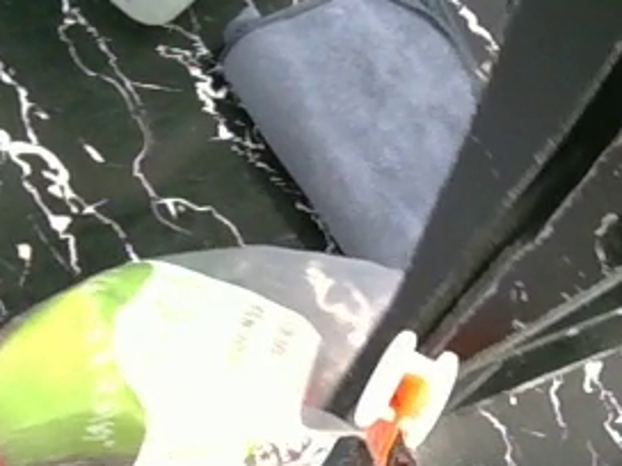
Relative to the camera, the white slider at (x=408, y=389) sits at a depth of sixteen centimetres.
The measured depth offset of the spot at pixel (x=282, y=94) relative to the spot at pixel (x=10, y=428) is twenty-one centimetres.
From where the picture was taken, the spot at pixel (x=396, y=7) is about fifty-two centimetres away.
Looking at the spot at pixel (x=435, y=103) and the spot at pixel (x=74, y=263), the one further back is the spot at pixel (x=435, y=103).
